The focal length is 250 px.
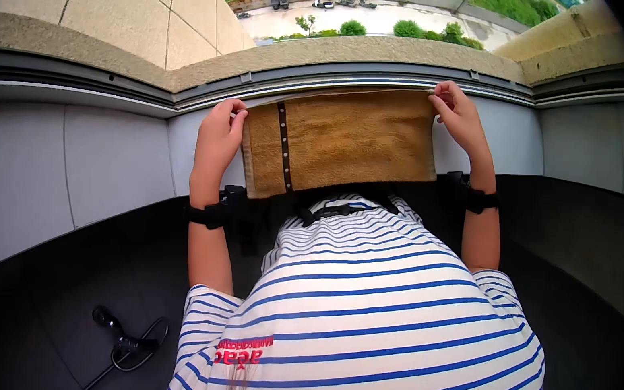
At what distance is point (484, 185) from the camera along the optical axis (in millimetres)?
314

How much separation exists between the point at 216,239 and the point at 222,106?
203 mm

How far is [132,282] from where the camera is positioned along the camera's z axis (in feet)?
1.972

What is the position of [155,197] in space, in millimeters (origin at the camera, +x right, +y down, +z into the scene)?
(-275, -1, 376)

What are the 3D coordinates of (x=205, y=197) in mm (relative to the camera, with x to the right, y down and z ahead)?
(-150, 2, 329)

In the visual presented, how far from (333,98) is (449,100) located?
0.646 ft

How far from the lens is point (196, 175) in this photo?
0.334 metres

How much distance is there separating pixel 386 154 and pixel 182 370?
418 mm

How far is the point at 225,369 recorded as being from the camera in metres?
0.156

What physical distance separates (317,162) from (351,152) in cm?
5.9

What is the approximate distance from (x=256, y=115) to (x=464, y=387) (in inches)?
17.82

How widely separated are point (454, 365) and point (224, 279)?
0.338 metres

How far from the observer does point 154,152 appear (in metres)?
0.376

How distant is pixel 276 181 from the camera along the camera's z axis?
41.8cm

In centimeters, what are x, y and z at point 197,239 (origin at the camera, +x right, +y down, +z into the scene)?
(-17.0, 6.5, 33.8)

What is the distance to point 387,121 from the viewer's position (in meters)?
0.396

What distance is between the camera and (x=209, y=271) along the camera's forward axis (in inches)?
13.37

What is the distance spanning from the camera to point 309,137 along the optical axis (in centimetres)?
41.0
